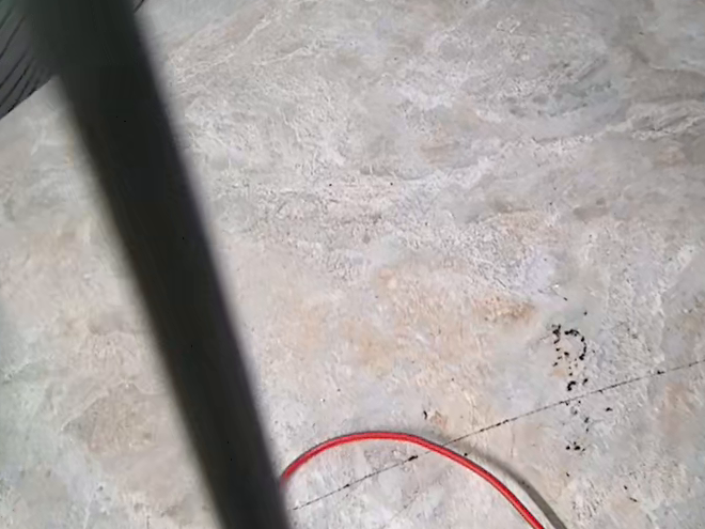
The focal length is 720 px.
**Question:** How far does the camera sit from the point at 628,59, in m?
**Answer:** 0.395 m, roughly.

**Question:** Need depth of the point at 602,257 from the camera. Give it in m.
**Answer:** It's 0.342 m away.

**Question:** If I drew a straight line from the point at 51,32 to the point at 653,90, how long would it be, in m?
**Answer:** Roughly 0.382 m in a straight line.

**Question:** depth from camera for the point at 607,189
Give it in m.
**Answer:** 0.359 m from the camera.

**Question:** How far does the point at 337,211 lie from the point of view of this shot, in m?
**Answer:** 0.424 m.

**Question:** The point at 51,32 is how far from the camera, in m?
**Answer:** It's 0.051 m away.

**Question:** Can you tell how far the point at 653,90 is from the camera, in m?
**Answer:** Around 0.377 m.

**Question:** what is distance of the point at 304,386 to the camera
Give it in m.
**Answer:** Roughly 0.372 m.

